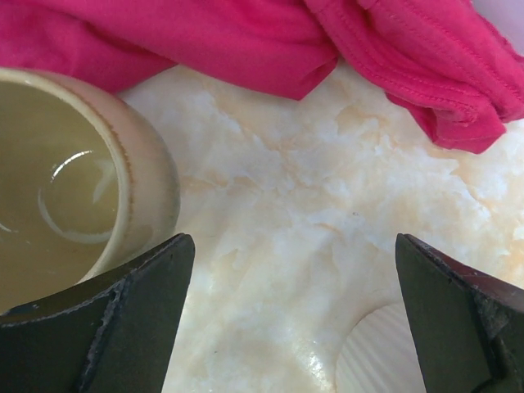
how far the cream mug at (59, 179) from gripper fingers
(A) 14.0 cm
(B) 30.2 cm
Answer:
A
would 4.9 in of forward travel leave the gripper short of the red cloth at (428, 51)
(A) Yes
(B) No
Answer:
B
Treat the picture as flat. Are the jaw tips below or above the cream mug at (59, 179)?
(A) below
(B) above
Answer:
A
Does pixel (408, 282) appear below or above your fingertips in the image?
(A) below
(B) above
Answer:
A
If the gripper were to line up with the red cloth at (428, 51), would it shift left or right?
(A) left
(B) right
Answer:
B
